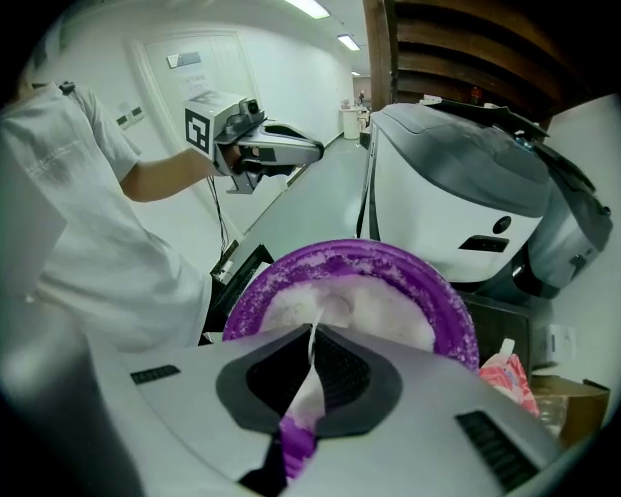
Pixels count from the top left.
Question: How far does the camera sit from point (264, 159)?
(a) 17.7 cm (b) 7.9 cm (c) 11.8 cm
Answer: a

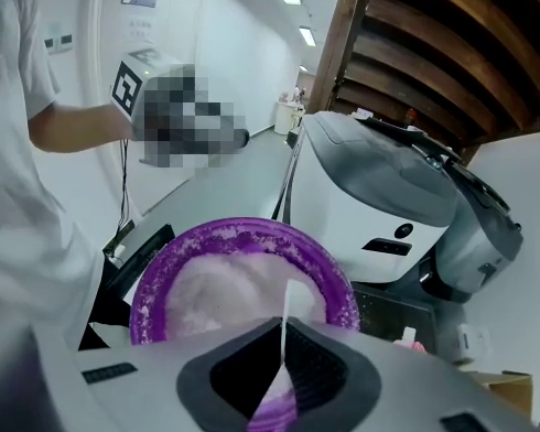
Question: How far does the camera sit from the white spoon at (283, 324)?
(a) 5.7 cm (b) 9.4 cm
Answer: b

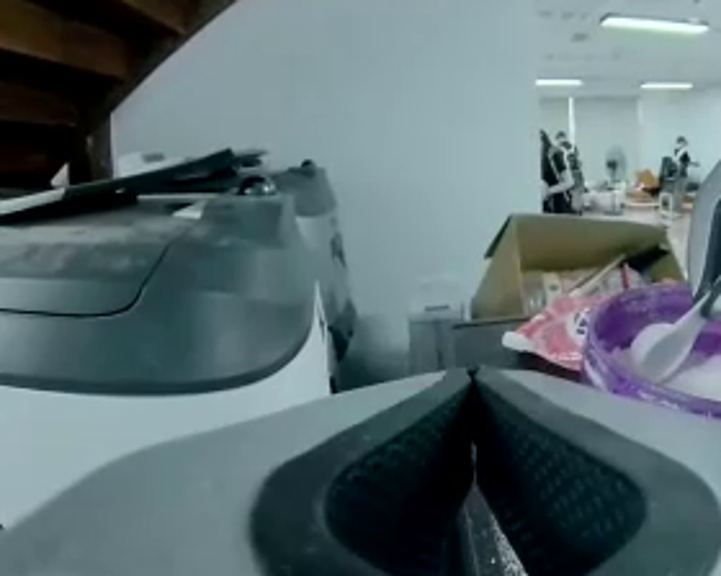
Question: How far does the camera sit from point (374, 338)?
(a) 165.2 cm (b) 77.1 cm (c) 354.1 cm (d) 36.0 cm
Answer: a

